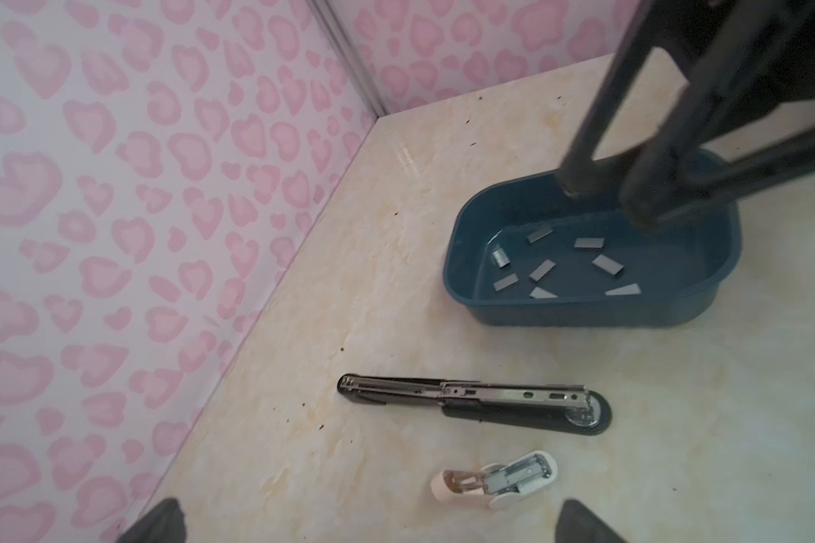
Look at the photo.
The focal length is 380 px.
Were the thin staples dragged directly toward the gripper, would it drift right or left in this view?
left
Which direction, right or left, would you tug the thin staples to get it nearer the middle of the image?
left
